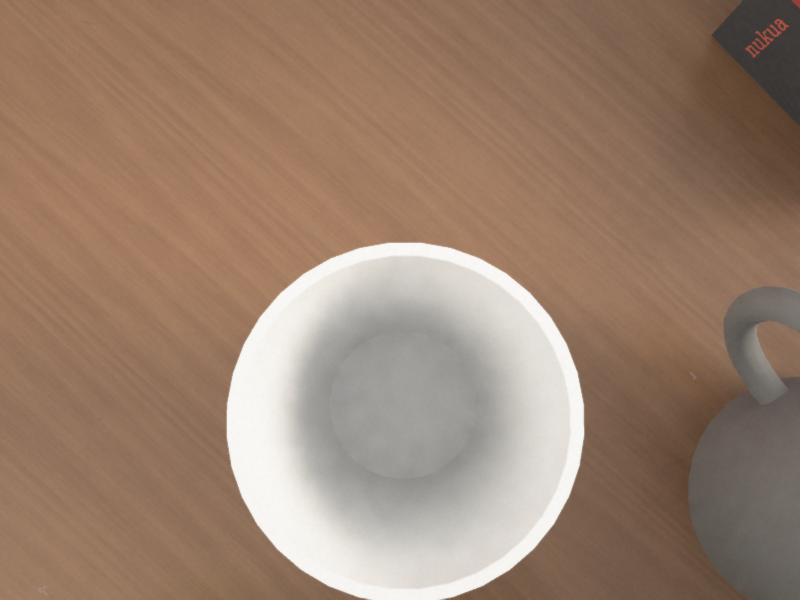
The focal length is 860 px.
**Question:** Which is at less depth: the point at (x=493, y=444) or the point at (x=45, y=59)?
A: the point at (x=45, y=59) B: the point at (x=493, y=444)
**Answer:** B

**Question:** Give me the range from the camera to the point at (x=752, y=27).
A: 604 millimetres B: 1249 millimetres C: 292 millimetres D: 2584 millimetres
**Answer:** C

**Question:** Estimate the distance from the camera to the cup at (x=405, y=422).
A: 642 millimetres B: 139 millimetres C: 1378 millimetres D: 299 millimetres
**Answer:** D

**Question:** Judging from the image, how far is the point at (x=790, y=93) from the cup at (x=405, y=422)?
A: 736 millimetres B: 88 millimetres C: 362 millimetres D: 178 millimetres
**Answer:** D

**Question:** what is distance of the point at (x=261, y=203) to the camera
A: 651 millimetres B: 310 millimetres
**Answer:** B

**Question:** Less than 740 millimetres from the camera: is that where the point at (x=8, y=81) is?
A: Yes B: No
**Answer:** A

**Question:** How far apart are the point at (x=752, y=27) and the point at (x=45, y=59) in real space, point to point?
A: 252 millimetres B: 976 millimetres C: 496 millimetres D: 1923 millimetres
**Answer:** A

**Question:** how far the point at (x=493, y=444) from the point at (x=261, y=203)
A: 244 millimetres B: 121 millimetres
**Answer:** B

